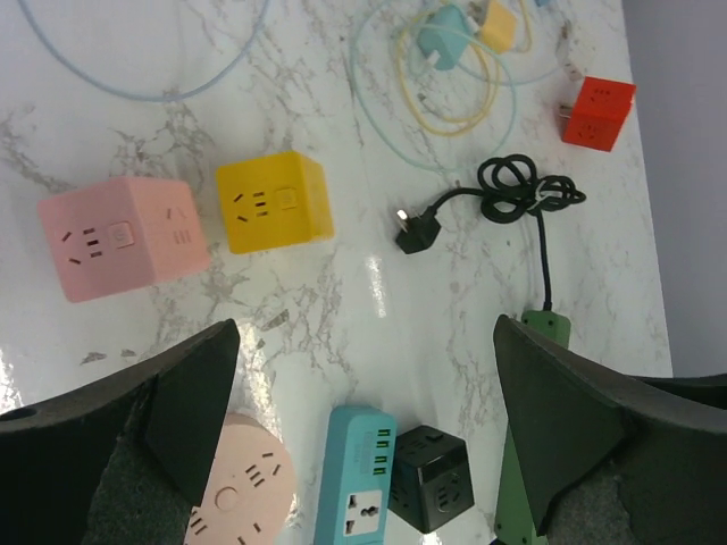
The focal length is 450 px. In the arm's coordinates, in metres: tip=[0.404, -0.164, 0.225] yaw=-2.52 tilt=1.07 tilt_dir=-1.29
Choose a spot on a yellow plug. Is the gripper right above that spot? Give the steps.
Yellow plug: pixel (274, 195)
Spot straight below the gripper: (218, 323)
Gap right in the picture ≈ 0.017 m
Gap up in the picture ≈ 0.082 m
Picture right, in the arm's axes = (cos(yaw), sin(yaw)) = (cos(-2.52), sin(-2.52)) = (-0.813, -0.582)
Picture up, in the arm's axes = (-sin(yaw), cos(yaw)) = (0.582, -0.813)
Move = gap right × picture right + gap up × picture up = 0.017 × (-0.813, -0.582) + 0.082 × (0.582, -0.813) = (0.034, -0.077) m
Goal = tip + move = (0.404, -0.164) + (0.034, -0.077) = (0.438, -0.241) m
Length of the move = √(0.034² + (-0.077)²) = 0.084 m
Lined up (within 0.02 m)? 0.084 ≥ 0.02, so no
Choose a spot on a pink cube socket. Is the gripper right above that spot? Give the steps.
Pink cube socket: pixel (125, 233)
Spot straight below the gripper: (218, 323)
Gap right in the picture ≈ -0.067 m
Gap up in the picture ≈ 0.048 m
Picture right, in the arm's axes = (cos(yaw), sin(yaw)) = (cos(-2.52), sin(-2.52)) = (-0.813, -0.582)
Picture up, in the arm's axes = (-sin(yaw), cos(yaw)) = (0.582, -0.813)
Move = gap right × picture right + gap up × picture up = -0.067 × (-0.813, -0.582) + 0.048 × (0.582, -0.813) = (0.082, 0.000) m
Goal = tip + move = (0.404, -0.164) + (0.082, 0.000) = (0.486, -0.164) m
Length of the move = √(0.082² + 0.000²) = 0.082 m
Lined up (within 0.02 m)? 0.082 ≥ 0.02, so no
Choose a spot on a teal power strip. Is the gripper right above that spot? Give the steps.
Teal power strip: pixel (361, 432)
Spot straight below the gripper: (218, 323)
Gap right in the picture ≈ 0.109 m
Gap up in the picture ≈ -0.089 m
Picture right, in the arm's axes = (cos(yaw), sin(yaw)) = (cos(-2.52), sin(-2.52)) = (-0.813, -0.582)
Picture up, in the arm's axes = (-sin(yaw), cos(yaw)) = (0.582, -0.813)
Move = gap right × picture right + gap up × picture up = 0.109 × (-0.813, -0.582) + (-0.089) × (0.582, -0.813) = (-0.140, 0.009) m
Goal = tip + move = (0.404, -0.164) + (-0.140, 0.009) = (0.264, -0.155) m
Length of the move = √((-0.140)² + 0.009²) = 0.140 m
Lined up (within 0.02 m)? 0.140 ≥ 0.02, so no
